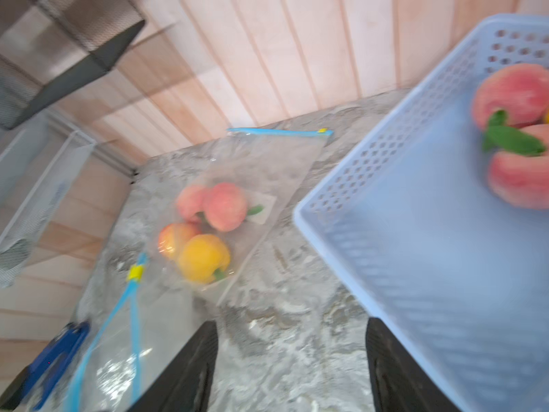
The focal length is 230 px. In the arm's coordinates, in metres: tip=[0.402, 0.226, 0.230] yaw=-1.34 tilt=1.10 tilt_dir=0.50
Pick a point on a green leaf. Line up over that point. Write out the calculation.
Green leaf: at (507, 138)
Spot straight below the gripper: (376, 352)
Offset right in the picture ≈ 0.176 m
Offset up in the picture ≈ 0.177 m
Picture right, in the arm's axes = (cos(yaw), sin(yaw)) = (cos(-1.34), sin(-1.34)) = (0.229, -0.973)
Picture up, in the arm's axes = (-sin(yaw), cos(yaw)) = (0.973, 0.229)
Move = offset right × picture right + offset up × picture up = 0.176 × (0.229, -0.973) + 0.177 × (0.973, 0.229) = (0.213, -0.131) m
Goal = tip + move = (0.402, 0.226) + (0.213, -0.131) = (0.615, 0.095) m
Distance to move = √(0.213² + (-0.131)²) = 0.250 m
Lined up before the move (within 0.02 m)? 0.250 ≥ 0.02, so no
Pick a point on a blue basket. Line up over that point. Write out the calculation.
Blue basket: at (496, 286)
Spot straight below the gripper: (376, 352)
Offset right in the picture ≈ 0.129 m
Offset up in the picture ≈ 0.053 m
Picture right, in the arm's axes = (cos(yaw), sin(yaw)) = (cos(-1.34), sin(-1.34)) = (0.229, -0.973)
Picture up, in the arm's axes = (-sin(yaw), cos(yaw)) = (0.973, 0.229)
Move = offset right × picture right + offset up × picture up = 0.129 × (0.229, -0.973) + 0.053 × (0.973, 0.229) = (0.081, -0.113) m
Goal = tip + move = (0.402, 0.226) + (0.081, -0.113) = (0.483, 0.113) m
Distance to move = √(0.081² + (-0.113)²) = 0.139 m
Lined up before the move (within 0.02 m)? 0.139 ≥ 0.02, so no
